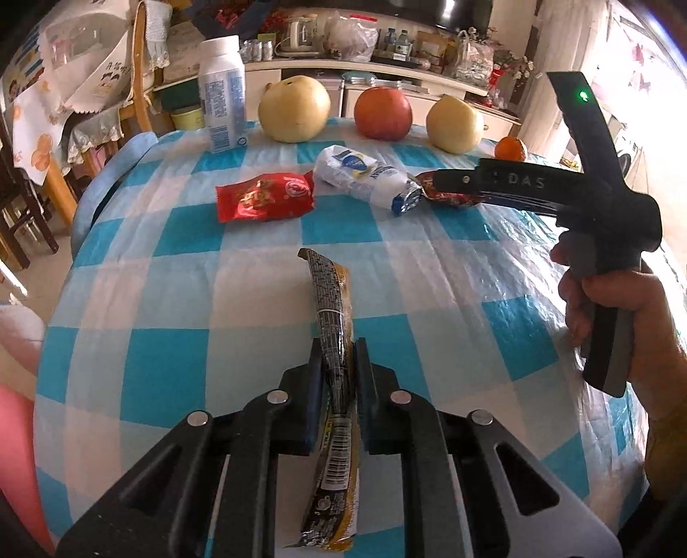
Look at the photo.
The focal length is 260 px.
| nearer of the spot at pixel (351, 221) and the spot at pixel (398, 58) | The spot at pixel (351, 221). |
| nearer of the spot at pixel (505, 112) and the spot at pixel (540, 361) | The spot at pixel (540, 361). |
| nearer of the spot at pixel (130, 161) and the spot at pixel (399, 470) | The spot at pixel (399, 470). |
| depth reading for the spot at pixel (412, 327) | 14.3 centimeters. |
| d(the spot at pixel (505, 112), the spot at pixel (399, 470)) | 189.6 centimeters. |
| distance from the spot at pixel (351, 221) to the spot at pixel (412, 327) | 9.1 centimeters. |
| the spot at pixel (130, 161) to the spot at pixel (540, 361) straight line | 47.4 centimeters. |
